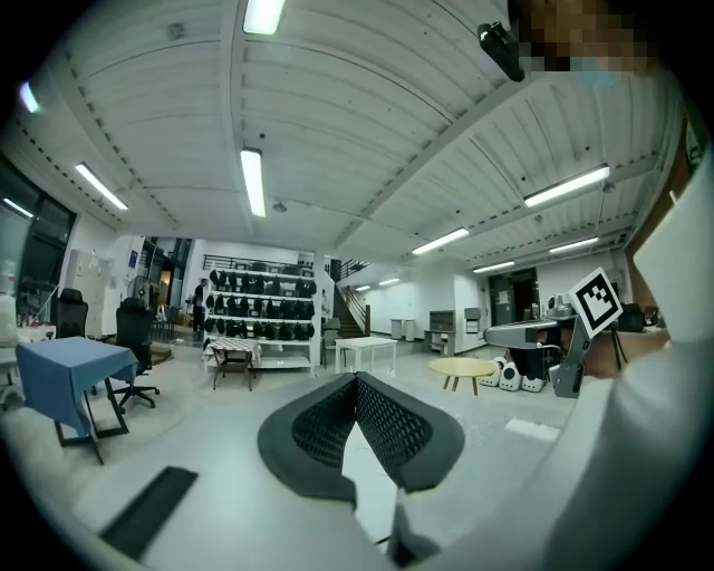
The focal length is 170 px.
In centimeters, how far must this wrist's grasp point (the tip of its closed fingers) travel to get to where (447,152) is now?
210.6

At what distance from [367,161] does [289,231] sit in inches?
92.25

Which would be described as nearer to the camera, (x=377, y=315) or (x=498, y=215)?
(x=498, y=215)

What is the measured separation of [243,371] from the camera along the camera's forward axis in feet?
8.46

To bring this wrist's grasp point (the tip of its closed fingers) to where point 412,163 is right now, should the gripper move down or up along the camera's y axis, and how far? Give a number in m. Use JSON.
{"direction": "up", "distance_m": 1.515}

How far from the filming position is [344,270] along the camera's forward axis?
648.2 centimetres

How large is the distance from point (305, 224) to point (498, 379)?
14.458ft

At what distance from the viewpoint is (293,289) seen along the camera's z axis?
10.680 feet

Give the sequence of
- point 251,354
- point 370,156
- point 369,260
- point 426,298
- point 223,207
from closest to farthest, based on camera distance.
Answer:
point 370,156 → point 251,354 → point 223,207 → point 369,260 → point 426,298

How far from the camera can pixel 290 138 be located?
1362 millimetres

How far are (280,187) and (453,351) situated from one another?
5362 mm

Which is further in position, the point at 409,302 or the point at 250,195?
the point at 409,302

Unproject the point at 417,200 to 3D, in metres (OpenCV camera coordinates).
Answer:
(0.982, -1.361, 2.348)

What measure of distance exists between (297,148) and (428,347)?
215.94 inches

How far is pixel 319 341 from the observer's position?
137.01 inches

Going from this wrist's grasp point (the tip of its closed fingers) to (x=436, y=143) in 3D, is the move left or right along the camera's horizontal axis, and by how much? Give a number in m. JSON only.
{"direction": "right", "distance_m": 0.843}

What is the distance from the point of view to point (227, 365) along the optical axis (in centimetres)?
205.6

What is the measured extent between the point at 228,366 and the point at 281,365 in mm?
1009

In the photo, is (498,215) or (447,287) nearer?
(498,215)

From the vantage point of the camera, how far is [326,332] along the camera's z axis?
150.70 inches

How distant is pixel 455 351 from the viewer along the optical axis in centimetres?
411.6

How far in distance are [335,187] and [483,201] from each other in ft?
7.61

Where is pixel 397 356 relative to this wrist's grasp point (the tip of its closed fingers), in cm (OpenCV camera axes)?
(119.1, 185.0, 429.0)

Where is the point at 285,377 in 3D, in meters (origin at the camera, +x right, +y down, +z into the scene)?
(-1.224, 1.589, 2.652)

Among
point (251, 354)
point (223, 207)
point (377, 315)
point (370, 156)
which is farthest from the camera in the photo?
point (377, 315)

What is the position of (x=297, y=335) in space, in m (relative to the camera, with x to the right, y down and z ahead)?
(-1.092, 0.909, 3.072)

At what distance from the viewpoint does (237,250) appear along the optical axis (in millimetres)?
6179
